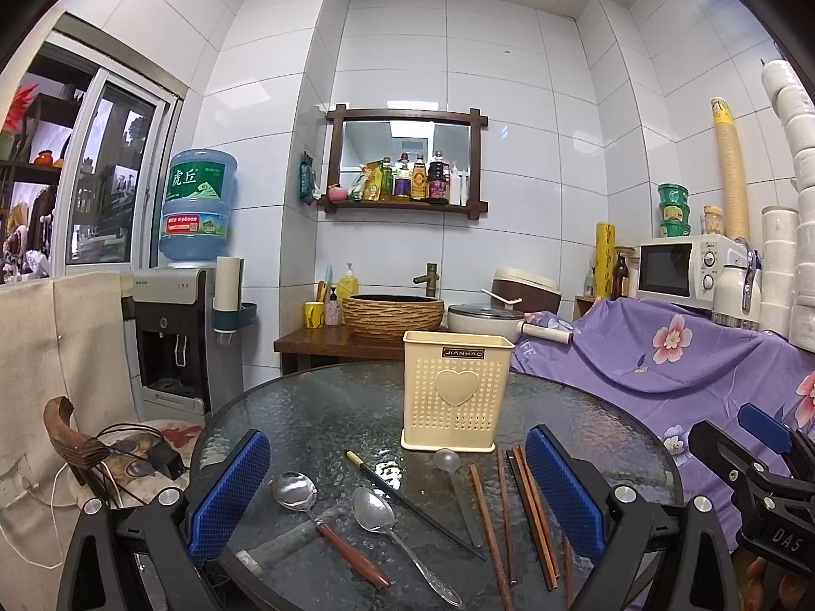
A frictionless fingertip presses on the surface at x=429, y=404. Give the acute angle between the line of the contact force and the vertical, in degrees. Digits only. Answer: 86
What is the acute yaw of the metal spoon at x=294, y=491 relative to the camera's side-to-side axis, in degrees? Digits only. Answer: 42
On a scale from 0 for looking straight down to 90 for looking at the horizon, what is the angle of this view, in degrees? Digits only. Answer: 85
